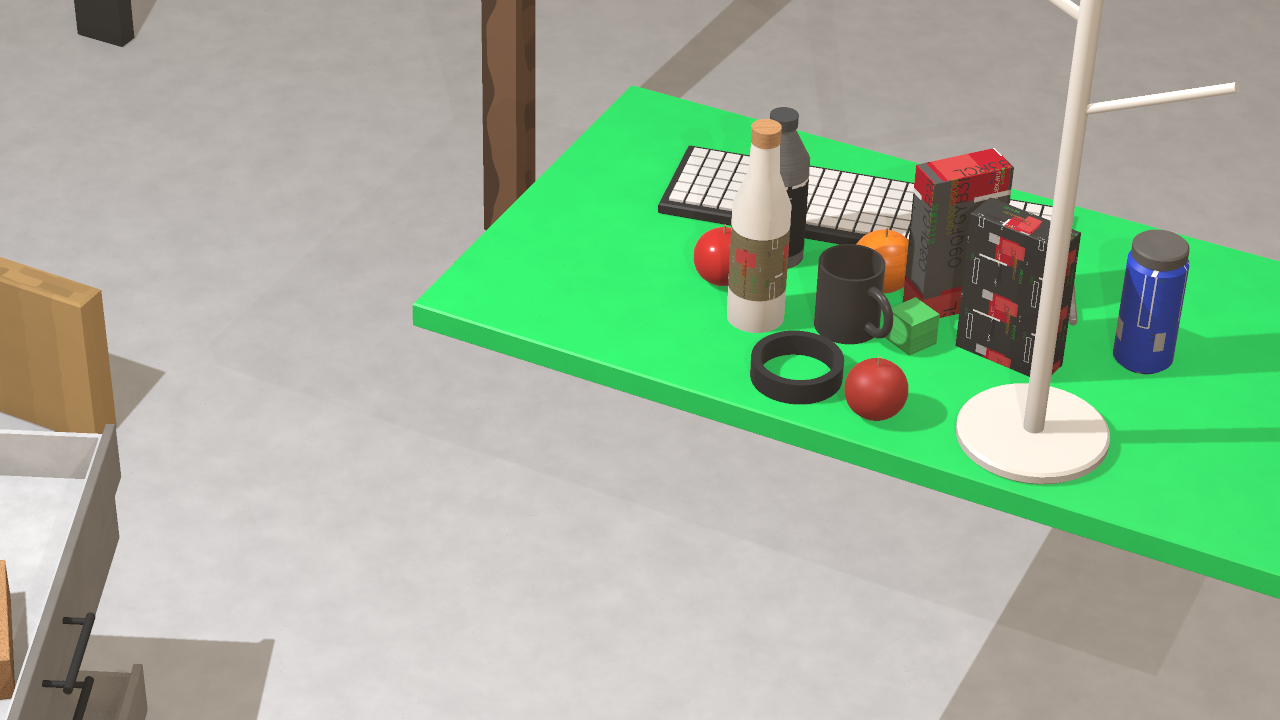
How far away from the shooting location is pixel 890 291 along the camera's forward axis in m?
2.867

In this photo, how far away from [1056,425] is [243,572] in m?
1.588

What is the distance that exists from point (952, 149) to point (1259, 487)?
7.585ft

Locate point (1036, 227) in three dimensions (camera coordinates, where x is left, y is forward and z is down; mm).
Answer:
(-393, 2696, -131)

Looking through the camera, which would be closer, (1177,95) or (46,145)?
(1177,95)

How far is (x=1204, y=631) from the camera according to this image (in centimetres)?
385.6

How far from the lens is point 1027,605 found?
3.892 meters

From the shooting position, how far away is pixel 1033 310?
8.941 feet

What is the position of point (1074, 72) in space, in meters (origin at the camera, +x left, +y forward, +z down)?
(-0.389, 2.437, -0.257)

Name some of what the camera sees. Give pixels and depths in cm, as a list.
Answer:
- box [1009, 286]: 272.9 cm
- bottle [760, 237]: 275.2 cm

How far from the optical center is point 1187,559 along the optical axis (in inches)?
101.14

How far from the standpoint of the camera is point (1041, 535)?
13.188 feet

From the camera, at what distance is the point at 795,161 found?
2846 millimetres

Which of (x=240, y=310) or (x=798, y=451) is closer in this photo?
(x=798, y=451)

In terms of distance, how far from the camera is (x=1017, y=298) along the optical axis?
273.0 centimetres

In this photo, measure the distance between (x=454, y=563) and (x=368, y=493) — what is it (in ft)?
0.683

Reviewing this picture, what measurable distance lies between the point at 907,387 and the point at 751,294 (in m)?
0.206

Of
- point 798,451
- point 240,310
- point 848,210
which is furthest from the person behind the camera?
point 240,310
